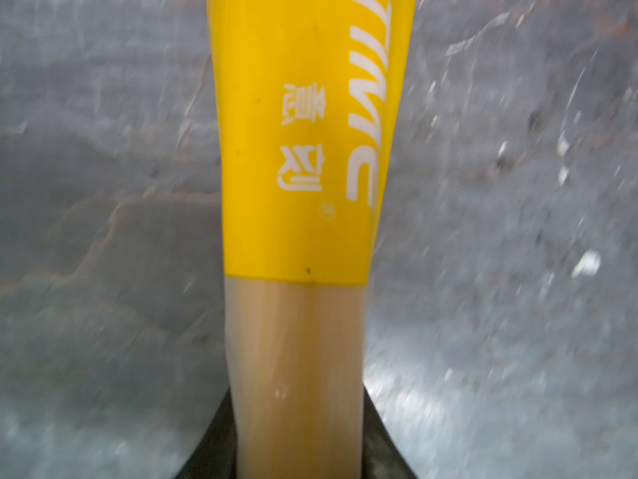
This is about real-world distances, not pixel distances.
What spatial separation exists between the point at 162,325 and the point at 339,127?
10.1 cm

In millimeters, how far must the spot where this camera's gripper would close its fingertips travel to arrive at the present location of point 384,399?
45

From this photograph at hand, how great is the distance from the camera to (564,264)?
0.427 ft

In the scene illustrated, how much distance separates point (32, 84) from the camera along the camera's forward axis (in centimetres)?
10.1

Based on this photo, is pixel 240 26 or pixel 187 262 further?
pixel 187 262

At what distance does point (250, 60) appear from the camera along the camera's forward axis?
65 mm

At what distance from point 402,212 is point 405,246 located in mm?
14

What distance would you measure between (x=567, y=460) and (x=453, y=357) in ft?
0.213

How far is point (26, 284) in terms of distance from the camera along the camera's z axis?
3.94 inches

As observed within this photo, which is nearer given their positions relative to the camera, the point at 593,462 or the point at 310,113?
the point at 310,113

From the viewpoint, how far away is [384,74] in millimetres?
73

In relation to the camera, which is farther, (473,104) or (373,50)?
(473,104)

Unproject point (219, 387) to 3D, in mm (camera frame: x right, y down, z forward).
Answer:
(-42, 57, 110)

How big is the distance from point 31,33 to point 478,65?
7.73 inches

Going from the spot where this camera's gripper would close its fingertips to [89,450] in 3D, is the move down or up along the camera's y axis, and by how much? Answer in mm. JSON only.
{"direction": "down", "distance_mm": 33}

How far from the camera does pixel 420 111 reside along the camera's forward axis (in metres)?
0.122

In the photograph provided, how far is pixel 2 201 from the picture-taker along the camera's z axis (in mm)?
99

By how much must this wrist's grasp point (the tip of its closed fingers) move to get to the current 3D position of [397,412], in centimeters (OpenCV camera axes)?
(4.1, 2.2, 2.4)

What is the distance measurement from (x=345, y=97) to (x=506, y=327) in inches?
4.69

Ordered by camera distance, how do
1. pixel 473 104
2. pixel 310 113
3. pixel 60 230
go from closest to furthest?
pixel 310 113, pixel 60 230, pixel 473 104

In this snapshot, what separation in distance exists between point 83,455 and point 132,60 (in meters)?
0.154

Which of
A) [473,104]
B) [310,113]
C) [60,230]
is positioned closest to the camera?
[310,113]

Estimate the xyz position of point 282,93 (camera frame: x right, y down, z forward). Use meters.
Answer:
(-0.009, -0.032, 0.062)

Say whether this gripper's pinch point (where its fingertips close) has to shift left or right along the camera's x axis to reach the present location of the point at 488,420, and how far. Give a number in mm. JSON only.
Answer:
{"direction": "right", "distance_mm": 81}

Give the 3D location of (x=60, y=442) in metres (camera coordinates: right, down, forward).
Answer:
(-0.105, 0.077, 0.102)

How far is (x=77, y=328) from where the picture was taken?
0.103m

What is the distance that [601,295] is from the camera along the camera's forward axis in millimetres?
132
